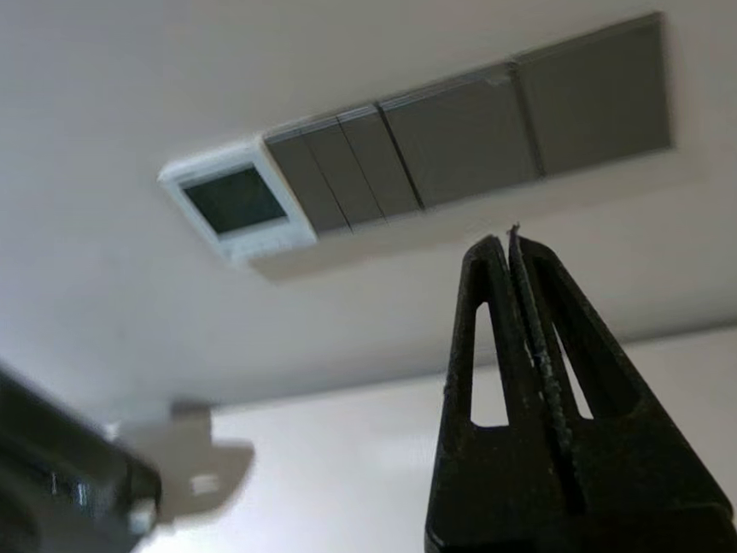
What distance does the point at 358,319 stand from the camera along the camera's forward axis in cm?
50.1

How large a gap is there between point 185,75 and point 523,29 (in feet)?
0.707

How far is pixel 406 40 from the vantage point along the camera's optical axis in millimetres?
326

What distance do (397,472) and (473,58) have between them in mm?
343

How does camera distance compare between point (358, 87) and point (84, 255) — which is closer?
point (358, 87)

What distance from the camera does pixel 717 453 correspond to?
37.8 cm

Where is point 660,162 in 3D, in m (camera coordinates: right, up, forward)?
(0.196, 0.076, 0.346)

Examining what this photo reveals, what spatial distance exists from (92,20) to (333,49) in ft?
0.491

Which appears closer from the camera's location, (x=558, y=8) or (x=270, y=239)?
(x=558, y=8)

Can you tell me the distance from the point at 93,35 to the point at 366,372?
0.352m

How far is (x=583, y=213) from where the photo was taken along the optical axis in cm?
38.4

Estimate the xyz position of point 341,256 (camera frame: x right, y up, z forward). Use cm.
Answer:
(-2.0, 1.6, 45.3)

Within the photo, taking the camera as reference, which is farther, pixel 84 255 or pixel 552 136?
pixel 84 255

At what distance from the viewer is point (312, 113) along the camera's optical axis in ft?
1.218

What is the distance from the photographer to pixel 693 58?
0.975 feet

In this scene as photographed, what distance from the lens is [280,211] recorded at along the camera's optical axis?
0.416 metres

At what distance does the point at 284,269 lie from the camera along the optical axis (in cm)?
47.5

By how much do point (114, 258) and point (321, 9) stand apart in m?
0.297

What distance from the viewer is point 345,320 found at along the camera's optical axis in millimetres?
504

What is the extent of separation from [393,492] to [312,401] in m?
0.154

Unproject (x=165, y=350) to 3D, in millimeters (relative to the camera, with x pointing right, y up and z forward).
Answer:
(-203, -76, 586)
